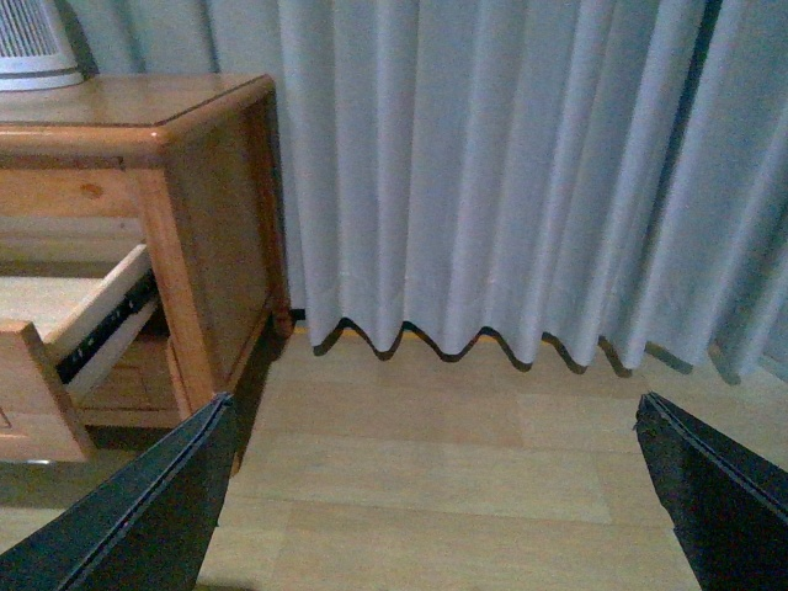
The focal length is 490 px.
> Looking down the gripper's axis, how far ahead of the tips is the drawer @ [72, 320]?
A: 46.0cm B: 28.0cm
B: 28.0cm
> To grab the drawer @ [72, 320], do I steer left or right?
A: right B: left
B: left
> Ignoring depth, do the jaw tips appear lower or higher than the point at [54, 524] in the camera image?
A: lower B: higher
B: higher
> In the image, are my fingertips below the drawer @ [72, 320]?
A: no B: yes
B: yes
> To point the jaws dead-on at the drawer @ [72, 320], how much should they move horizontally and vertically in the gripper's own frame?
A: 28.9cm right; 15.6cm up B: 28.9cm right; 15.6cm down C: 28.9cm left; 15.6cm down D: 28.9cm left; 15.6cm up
C: 28.9cm left; 15.6cm down
